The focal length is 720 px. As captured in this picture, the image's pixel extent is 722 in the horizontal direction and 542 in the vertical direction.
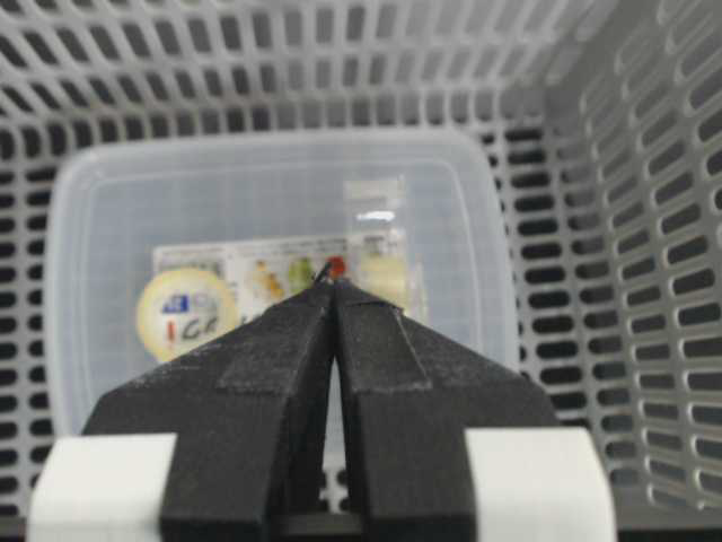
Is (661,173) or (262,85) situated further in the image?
(262,85)

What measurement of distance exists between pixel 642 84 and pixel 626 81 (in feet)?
0.048

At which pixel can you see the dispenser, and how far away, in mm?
(272, 226), 332 mm

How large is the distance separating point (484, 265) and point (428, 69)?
0.134m

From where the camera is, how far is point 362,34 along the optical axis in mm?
370

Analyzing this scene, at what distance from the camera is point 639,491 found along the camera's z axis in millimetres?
383

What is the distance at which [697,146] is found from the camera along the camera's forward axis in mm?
324

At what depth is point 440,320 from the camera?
32.7 cm

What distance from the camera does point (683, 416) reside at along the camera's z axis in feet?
1.125

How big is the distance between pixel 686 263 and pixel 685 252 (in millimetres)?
22

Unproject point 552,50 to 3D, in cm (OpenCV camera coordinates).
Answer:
(11.3, -12.0, 39.8)

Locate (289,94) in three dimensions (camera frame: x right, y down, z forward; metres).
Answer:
(-0.033, -0.098, 0.409)

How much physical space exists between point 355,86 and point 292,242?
12.3cm

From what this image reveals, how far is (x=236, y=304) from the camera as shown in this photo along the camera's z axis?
1.053 feet

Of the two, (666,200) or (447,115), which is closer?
(666,200)

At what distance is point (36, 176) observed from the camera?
41.8 centimetres

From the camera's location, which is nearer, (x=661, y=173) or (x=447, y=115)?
(x=661, y=173)

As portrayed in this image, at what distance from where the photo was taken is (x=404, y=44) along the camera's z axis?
0.381 meters
